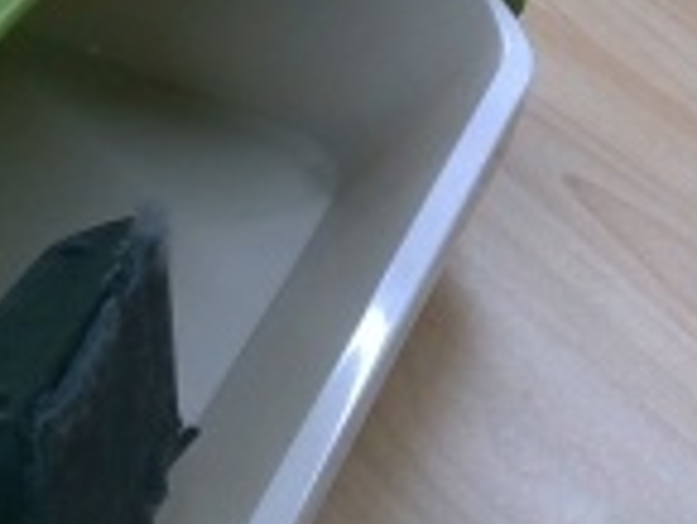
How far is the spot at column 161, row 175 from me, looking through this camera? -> about 9.8 inches
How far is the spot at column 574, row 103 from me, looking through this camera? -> about 10.5 inches
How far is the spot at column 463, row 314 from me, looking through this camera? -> about 9.2 inches
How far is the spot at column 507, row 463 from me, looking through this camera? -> about 8.5 inches
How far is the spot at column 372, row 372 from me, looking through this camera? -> about 6.0 inches
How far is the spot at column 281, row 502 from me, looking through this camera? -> about 5.6 inches
